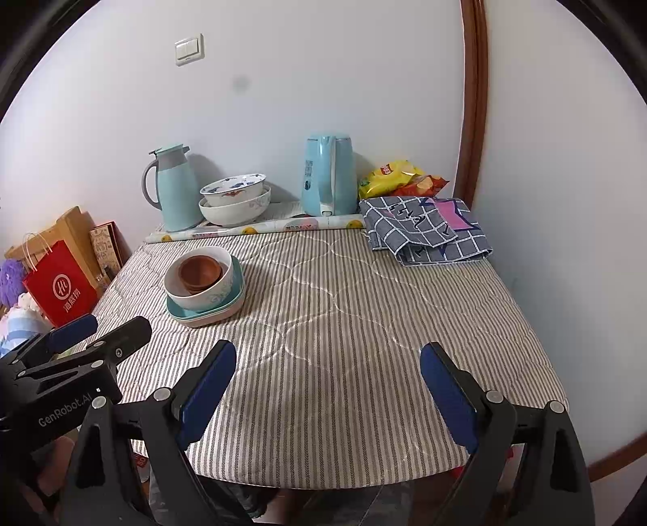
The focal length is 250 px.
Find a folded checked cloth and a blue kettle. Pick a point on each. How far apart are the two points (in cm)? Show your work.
Folded checked cloth: at (425, 230), depth ≈ 50.0 cm
Blue kettle: at (328, 174), depth ≈ 48.6 cm
Difference across the image ≈ 23.7 cm
Depth difference = 50.0 - 48.6 = 1.4 cm
Straight-line distance = sqrt(difference across the image^2 + depth difference^2) = sqrt(23.7^2 + 1.4^2) = 23.7 cm
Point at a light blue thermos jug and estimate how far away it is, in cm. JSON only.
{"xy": [174, 190], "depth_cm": 54.2}
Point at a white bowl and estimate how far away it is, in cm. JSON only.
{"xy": [204, 300], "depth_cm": 32.7}
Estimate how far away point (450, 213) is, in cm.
51.2
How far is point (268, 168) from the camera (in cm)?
66.3
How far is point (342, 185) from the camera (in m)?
0.561
